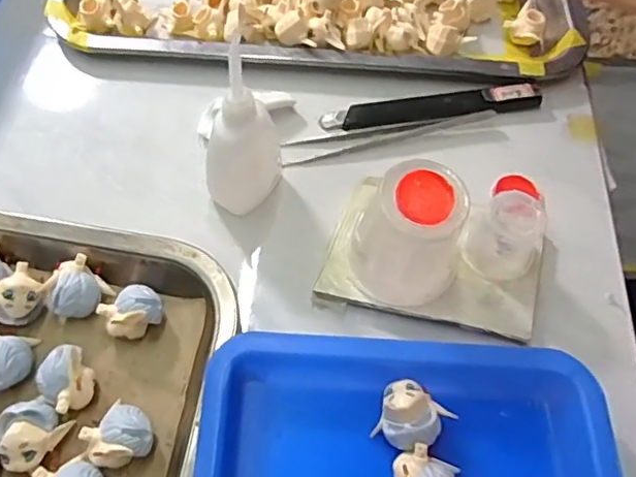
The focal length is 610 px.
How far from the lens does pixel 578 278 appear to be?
0.336 m

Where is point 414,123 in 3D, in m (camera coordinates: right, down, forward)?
(0.058, -0.071, 0.369)

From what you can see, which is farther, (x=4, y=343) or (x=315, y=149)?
(x=315, y=149)

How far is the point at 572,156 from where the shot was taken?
14.56 inches

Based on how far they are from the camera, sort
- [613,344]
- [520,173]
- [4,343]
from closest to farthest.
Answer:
[4,343], [613,344], [520,173]

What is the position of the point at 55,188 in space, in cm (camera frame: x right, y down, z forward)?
(-15.1, -2.9, 33.8)

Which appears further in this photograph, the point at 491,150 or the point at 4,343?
the point at 491,150

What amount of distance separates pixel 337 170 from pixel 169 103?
114mm

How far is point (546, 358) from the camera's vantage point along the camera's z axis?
28.8cm

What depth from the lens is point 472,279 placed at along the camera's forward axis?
0.319 m

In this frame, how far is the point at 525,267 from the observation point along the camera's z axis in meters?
0.322

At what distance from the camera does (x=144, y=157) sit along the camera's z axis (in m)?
0.350

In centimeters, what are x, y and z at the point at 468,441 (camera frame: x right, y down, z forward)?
(6.7, 9.1, 29.2)

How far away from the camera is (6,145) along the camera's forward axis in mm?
347

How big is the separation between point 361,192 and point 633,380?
0.158m

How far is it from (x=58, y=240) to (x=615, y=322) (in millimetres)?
287

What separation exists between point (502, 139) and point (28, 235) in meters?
0.275

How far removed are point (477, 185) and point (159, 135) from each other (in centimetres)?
18.9

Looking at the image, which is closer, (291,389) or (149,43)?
(291,389)

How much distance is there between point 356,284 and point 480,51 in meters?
0.194

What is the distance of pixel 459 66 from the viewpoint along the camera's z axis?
37.6 centimetres

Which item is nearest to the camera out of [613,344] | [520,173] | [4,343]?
[4,343]

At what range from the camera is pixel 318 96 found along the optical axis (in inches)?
14.89
